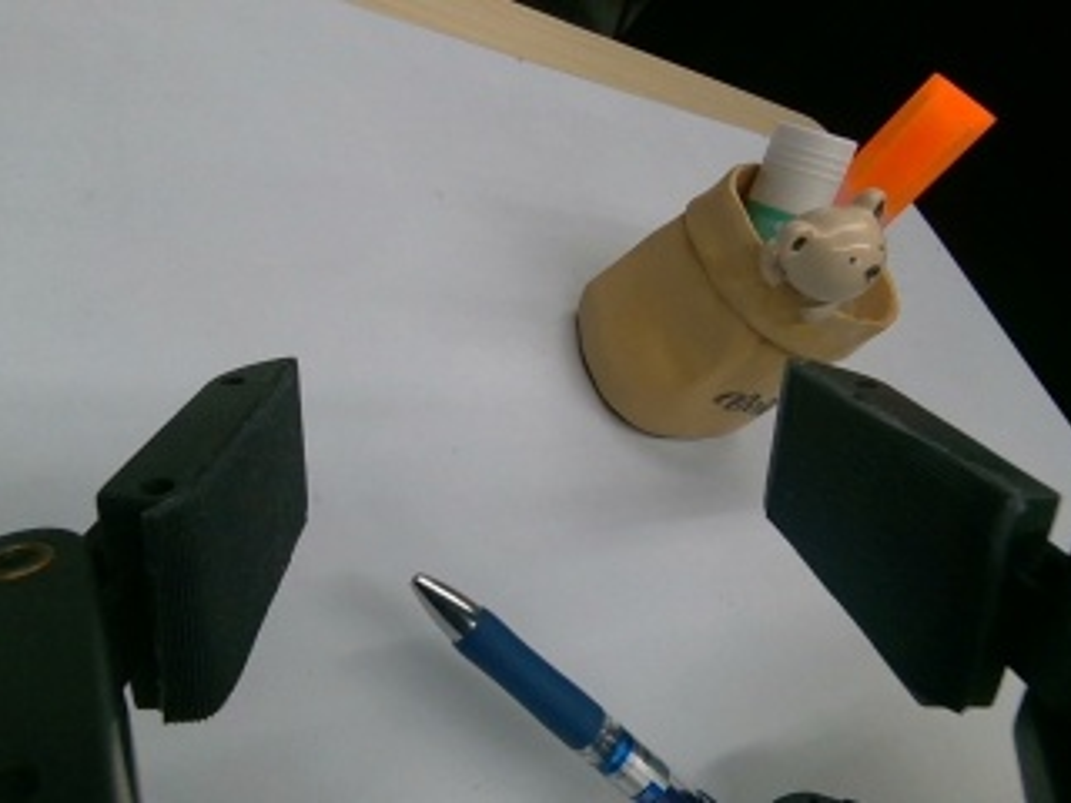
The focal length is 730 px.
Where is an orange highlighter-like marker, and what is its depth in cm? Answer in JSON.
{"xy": [932, 128], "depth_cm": 22.5}
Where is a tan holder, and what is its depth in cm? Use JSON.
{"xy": [691, 332], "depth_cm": 23.2}
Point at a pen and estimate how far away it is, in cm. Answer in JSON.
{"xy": [490, 644], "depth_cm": 16.7}
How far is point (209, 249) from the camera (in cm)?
20.8
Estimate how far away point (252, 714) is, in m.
0.152
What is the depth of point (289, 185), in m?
0.239
